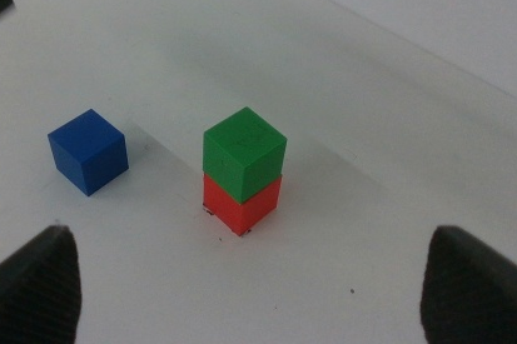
nearest to the jaws — the green cube at pixel x=244, y=144 or the blue cube at pixel x=89, y=148?
1: the blue cube 2: the green cube
2
